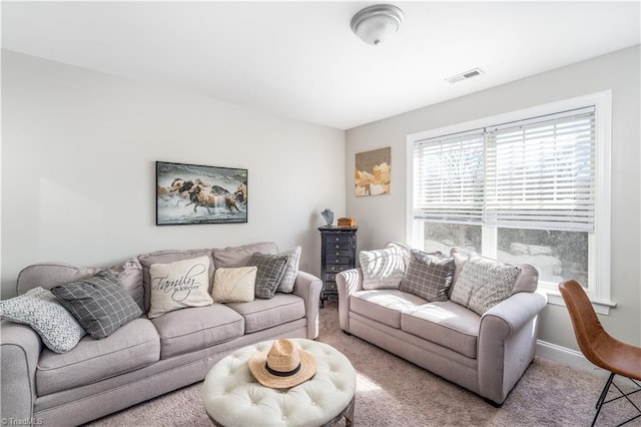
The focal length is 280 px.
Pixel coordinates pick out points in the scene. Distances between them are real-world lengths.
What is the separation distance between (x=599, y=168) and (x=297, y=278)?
2.80 meters

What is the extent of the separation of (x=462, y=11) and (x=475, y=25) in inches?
8.3

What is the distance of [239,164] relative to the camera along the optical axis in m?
3.44

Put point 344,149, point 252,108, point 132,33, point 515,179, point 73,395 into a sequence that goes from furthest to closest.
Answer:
1. point 344,149
2. point 252,108
3. point 515,179
4. point 132,33
5. point 73,395

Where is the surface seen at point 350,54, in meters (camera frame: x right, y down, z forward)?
(0.24, -1.28, 2.29)

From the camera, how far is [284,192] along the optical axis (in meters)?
3.85

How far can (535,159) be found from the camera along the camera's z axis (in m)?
2.68

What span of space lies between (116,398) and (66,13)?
2.49 meters

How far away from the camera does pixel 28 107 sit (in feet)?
7.46

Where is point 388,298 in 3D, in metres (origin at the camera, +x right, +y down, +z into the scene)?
(0.66, 0.83, 2.76)

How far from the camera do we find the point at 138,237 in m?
2.78

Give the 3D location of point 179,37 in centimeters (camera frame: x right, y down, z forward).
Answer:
(-103, -128, 206)

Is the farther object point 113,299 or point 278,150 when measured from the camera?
point 278,150

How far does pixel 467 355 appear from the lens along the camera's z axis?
2039 millimetres

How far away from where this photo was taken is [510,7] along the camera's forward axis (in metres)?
1.75

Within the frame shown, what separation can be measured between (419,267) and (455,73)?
6.14ft

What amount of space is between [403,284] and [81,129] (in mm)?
3370

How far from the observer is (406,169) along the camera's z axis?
371 centimetres

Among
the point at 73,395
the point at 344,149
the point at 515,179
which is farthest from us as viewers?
the point at 344,149

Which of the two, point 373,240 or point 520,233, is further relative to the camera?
point 373,240

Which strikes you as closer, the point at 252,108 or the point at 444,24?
the point at 444,24

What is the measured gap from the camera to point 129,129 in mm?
2717

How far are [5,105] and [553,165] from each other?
4590 millimetres
